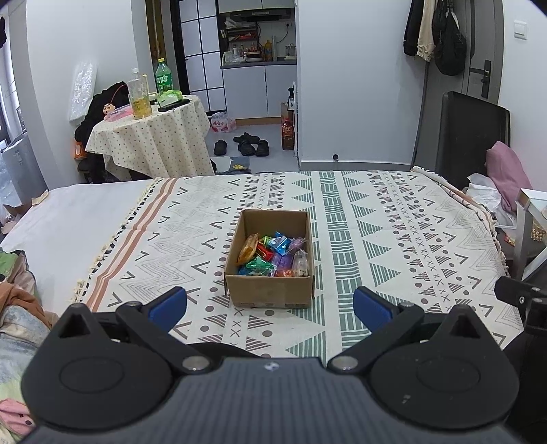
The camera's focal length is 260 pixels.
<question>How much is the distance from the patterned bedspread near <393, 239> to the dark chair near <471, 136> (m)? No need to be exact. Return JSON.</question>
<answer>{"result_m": 0.61}</answer>
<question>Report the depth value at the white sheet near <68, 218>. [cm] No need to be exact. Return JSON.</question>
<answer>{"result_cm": 76}</answer>
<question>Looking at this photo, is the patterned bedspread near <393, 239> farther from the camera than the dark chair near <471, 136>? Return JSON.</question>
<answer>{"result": false}</answer>
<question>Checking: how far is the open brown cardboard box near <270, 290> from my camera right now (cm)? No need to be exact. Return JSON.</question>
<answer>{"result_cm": 42}</answer>
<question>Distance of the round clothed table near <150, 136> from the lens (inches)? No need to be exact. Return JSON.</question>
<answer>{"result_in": 35}</answer>
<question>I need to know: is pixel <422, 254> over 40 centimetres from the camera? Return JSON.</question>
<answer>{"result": true}</answer>
